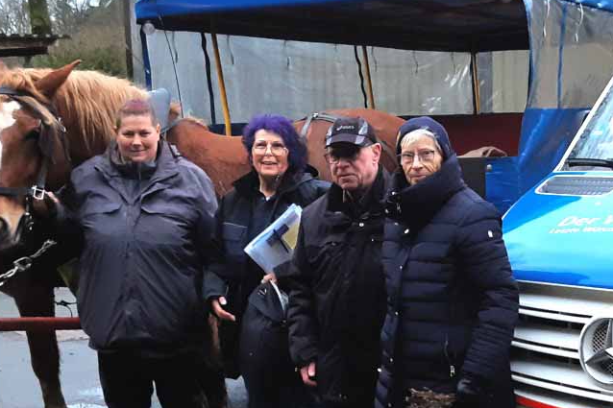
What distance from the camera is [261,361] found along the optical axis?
151 inches

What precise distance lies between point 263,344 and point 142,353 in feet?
1.64

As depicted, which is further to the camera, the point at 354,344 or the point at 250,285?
the point at 250,285

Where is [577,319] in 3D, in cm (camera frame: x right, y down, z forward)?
(83, 35, 291)

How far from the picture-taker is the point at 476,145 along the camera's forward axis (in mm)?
8483

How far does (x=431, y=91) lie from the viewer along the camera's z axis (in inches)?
348

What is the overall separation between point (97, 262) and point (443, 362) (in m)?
1.56

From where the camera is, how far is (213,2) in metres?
6.01

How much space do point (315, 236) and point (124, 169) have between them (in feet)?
3.33

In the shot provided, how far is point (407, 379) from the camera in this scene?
10.0ft

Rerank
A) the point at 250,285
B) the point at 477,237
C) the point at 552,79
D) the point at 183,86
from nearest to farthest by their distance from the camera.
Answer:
the point at 477,237
the point at 250,285
the point at 552,79
the point at 183,86

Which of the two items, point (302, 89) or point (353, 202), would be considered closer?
point (353, 202)

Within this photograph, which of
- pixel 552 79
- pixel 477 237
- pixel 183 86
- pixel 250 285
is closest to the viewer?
pixel 477 237

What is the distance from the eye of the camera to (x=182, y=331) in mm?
3890

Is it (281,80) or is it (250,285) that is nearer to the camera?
(250,285)

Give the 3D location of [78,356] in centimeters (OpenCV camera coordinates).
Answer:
(-183, 123, 769)

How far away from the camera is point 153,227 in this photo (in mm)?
3860

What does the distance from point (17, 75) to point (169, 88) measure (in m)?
3.05

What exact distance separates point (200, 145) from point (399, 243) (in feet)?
6.94

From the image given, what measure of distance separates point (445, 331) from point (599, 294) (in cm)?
48

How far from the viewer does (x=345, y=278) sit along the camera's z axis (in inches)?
131

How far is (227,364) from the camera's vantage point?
474 centimetres

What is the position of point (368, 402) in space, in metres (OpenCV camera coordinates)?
(0.22, 0.71, 3.42)
